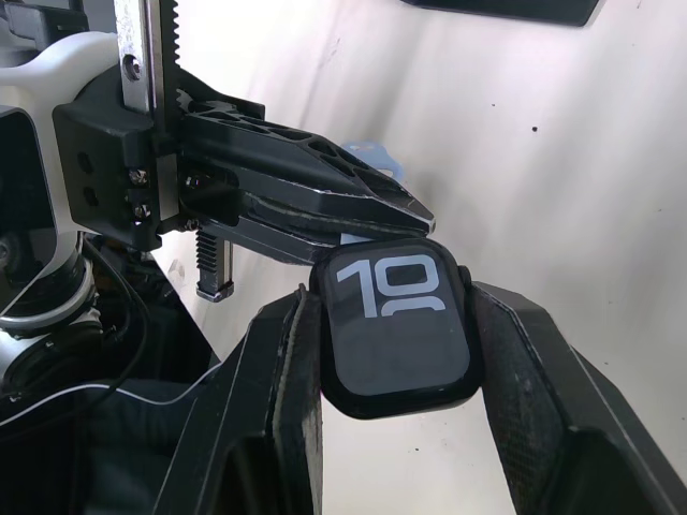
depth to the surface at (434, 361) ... 3 inches
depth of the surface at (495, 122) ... 7 inches
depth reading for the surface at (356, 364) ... 3 inches
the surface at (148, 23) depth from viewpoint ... 4 inches
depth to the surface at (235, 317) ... 12 inches
